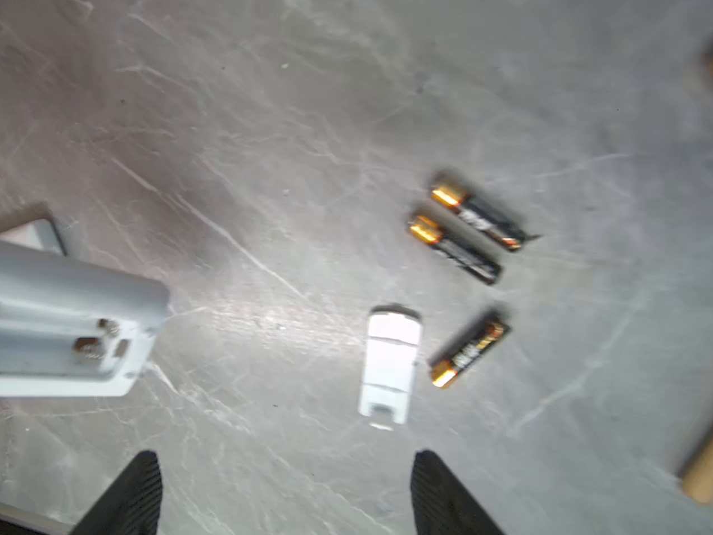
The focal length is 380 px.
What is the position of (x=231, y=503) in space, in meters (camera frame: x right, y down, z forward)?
(-0.086, 0.150, 0.251)

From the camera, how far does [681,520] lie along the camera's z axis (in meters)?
0.220

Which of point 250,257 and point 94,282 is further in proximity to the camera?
point 250,257

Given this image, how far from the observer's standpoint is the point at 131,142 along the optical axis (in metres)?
0.177

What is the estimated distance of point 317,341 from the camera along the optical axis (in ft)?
0.673

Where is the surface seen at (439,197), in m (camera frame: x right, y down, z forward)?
(0.033, -0.028, 0.168)

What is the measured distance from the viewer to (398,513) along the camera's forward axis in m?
0.238

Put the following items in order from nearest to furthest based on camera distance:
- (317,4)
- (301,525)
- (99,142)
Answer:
(317,4) < (99,142) < (301,525)

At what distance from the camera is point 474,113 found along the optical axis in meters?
0.165

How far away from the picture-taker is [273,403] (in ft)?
0.724

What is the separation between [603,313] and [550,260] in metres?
0.033

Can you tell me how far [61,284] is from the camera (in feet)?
0.364

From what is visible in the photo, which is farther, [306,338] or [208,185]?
[306,338]

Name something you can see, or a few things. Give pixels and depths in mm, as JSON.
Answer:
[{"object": "batteries", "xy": [469, 354], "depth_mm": 190}, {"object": "grey marble tabletop", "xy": [290, 102], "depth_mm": 167}]

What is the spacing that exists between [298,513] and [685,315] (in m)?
0.227

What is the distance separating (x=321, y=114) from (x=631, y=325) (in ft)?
0.531

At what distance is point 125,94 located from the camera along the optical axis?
0.557 feet

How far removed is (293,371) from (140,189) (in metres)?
0.125
